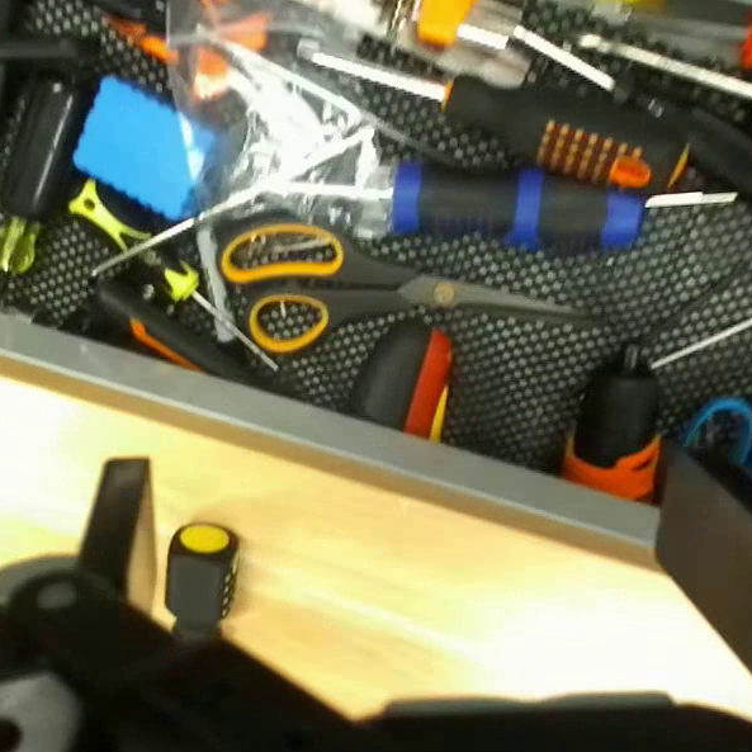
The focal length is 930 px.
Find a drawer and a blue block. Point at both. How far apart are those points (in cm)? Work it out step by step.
Drawer: at (481, 473), depth ≈ 43.6 cm
Blue block: at (143, 154), depth ≈ 44.2 cm
Gap across the image ≈ 22.1 cm
Depth gap = 44.2 - 43.6 = 0.6 cm
Straight-line distance = √(gap across the image² + depth gap²) = √(22.1² + 0.6²) = 22.1 cm
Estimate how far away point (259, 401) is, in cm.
45.0
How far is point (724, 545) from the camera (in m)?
0.144
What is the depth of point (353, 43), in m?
0.419
